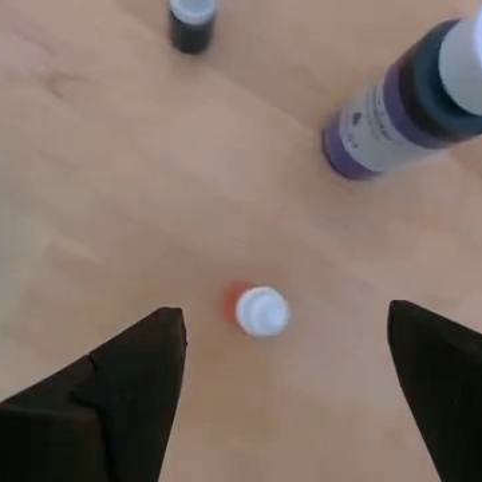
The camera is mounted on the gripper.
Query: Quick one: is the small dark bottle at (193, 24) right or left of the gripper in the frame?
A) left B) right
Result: A)
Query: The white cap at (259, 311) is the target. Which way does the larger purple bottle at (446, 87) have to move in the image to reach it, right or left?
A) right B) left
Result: B)
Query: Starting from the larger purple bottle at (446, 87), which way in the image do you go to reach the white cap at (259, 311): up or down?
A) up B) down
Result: B)
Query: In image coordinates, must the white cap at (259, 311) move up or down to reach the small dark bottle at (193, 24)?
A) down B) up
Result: B)
